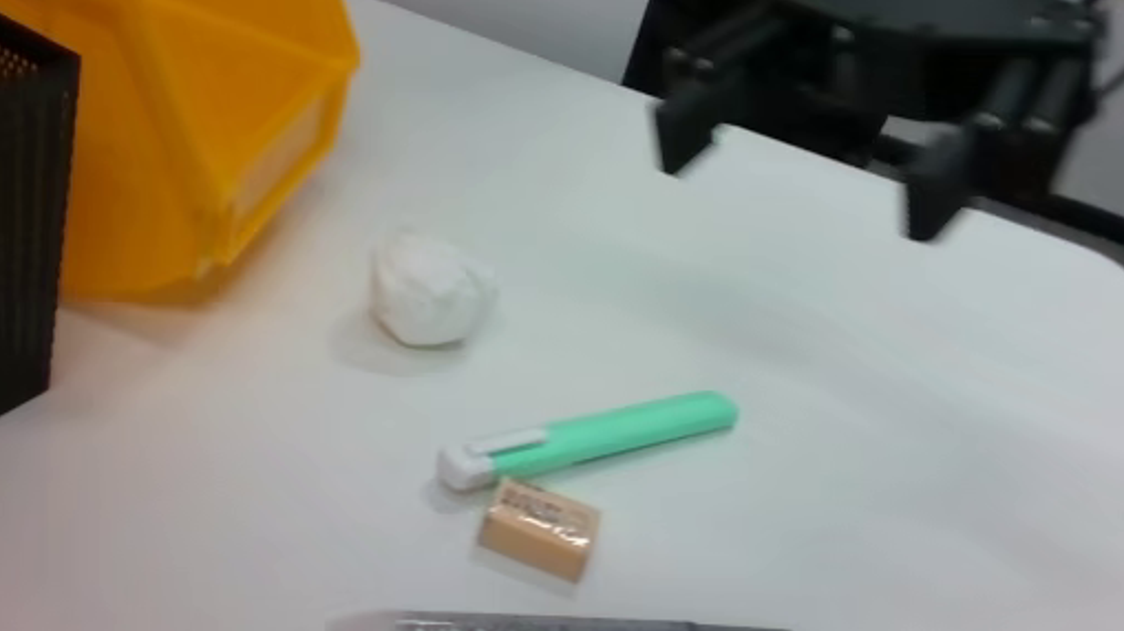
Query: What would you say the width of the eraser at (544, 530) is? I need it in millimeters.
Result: Close to 31 millimeters.
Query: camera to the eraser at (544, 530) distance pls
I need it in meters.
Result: About 0.386 meters from the camera.
